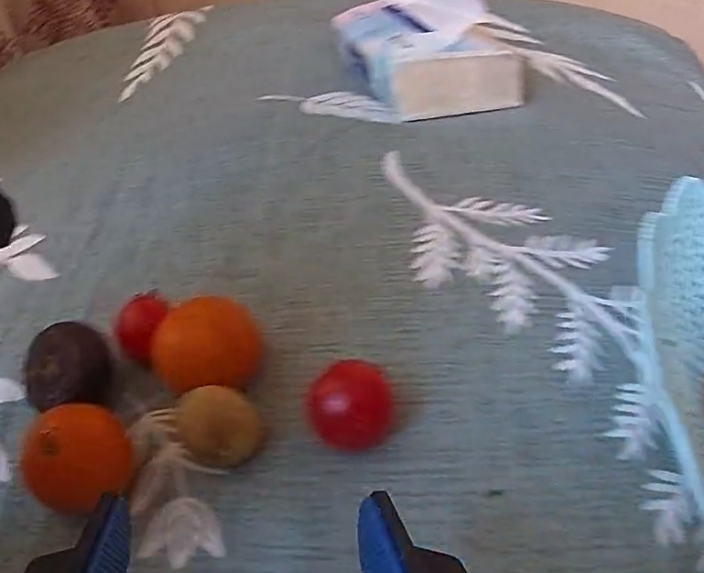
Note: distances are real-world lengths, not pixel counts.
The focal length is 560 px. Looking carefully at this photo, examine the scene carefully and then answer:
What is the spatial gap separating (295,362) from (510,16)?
16.79 inches

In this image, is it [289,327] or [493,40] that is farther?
[493,40]

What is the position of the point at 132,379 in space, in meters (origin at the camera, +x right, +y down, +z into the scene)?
(-0.086, 0.036, 0.208)

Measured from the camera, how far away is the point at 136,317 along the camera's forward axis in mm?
206

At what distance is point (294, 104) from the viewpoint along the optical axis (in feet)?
1.227

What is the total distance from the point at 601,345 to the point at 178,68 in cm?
40.3

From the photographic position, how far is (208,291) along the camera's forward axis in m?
0.244

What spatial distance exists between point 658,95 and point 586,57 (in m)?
0.076

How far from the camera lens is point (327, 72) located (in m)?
0.418

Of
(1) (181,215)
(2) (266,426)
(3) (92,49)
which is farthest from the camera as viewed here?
(3) (92,49)

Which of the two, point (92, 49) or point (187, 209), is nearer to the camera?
point (187, 209)

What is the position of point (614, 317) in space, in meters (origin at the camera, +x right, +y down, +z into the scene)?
(0.112, 0.009, 0.220)

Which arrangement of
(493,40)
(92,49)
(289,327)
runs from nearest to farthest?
(289,327), (493,40), (92,49)

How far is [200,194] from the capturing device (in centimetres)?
30.1

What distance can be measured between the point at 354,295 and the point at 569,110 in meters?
0.229

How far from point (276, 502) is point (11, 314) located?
173mm

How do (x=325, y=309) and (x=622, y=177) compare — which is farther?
(x=622, y=177)

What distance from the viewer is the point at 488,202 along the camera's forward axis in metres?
0.278

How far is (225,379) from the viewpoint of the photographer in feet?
0.611

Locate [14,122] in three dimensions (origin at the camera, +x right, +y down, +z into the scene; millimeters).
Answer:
(-293, -160, 428)

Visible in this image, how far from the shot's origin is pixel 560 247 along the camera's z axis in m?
0.253

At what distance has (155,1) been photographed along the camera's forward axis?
103.8 centimetres

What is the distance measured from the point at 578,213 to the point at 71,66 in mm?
486
